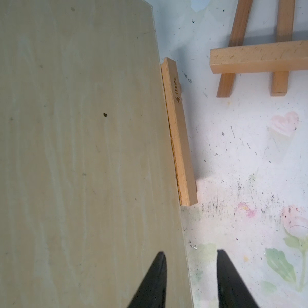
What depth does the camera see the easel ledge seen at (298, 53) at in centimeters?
about 18.4 centimetres
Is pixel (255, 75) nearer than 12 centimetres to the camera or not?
nope
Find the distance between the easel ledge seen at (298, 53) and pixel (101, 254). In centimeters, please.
about 29.9 centimetres
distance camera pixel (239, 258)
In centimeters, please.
about 24.2 centimetres
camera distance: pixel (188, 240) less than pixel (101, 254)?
nope
